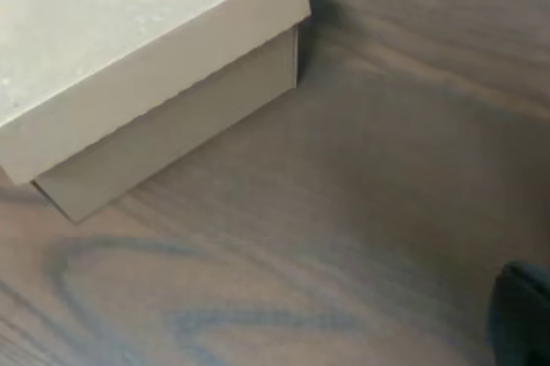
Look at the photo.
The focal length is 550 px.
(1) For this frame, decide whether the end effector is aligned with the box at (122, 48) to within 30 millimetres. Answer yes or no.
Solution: no
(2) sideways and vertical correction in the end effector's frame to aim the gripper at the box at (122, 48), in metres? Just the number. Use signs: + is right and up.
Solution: [-0.056, -0.022]
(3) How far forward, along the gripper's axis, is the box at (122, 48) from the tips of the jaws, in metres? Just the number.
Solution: 0.206
